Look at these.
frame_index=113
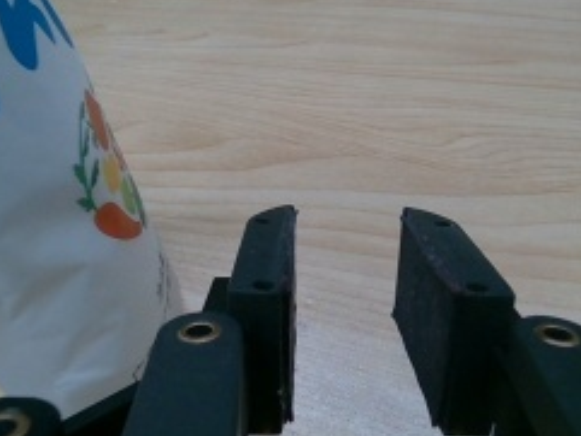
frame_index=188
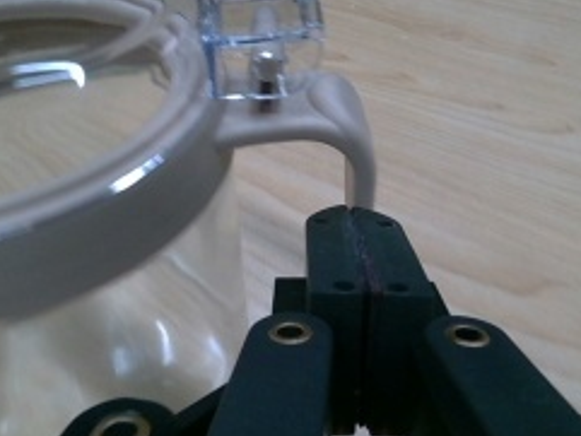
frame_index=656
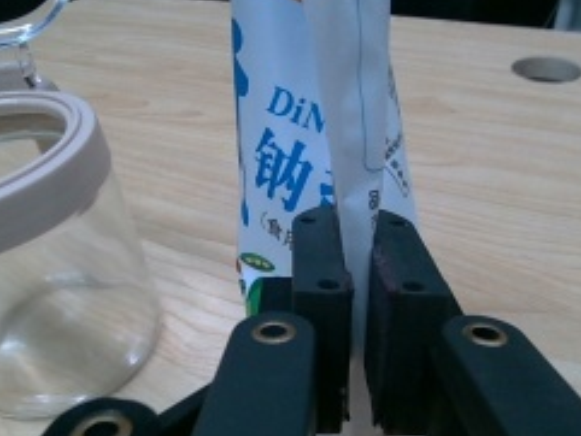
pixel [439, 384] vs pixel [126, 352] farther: pixel [126, 352]
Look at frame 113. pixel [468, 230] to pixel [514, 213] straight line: 1.9 centimetres
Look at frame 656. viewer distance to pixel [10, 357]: 16.8 centimetres
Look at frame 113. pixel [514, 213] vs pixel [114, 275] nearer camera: pixel [114, 275]
